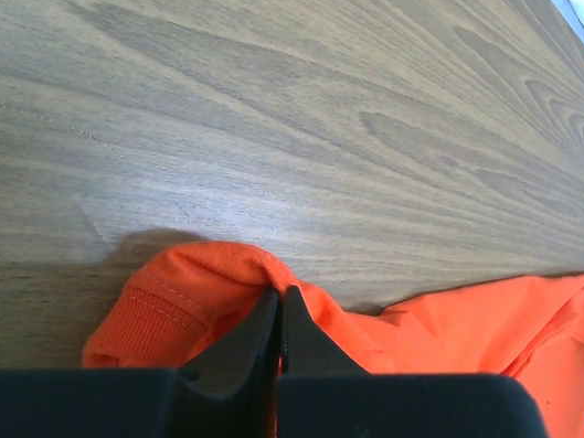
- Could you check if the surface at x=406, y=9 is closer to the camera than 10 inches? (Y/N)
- Y
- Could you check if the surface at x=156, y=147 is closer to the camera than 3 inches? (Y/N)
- N
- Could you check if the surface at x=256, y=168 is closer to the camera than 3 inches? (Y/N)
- N
